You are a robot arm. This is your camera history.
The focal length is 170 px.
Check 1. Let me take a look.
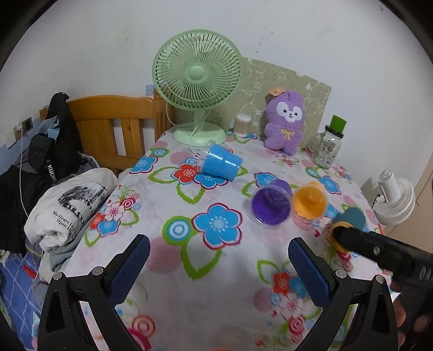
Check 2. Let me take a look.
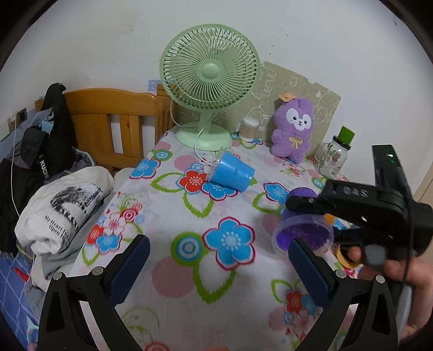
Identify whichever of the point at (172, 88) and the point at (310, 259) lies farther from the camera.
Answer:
the point at (172, 88)
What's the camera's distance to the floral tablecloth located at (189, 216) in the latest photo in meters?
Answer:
0.272 m
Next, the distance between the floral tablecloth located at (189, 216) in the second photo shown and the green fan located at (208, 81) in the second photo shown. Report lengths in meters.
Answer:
0.267 m
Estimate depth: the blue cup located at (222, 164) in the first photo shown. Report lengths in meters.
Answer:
0.334 m
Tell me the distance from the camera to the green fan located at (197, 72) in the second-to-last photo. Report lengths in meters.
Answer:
0.298 m
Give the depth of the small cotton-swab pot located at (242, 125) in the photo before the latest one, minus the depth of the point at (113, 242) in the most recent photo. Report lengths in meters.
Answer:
0.336 m
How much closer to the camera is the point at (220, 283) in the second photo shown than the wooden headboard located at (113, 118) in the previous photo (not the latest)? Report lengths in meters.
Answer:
0.383 m
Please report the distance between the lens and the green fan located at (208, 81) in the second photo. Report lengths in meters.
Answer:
0.288 m
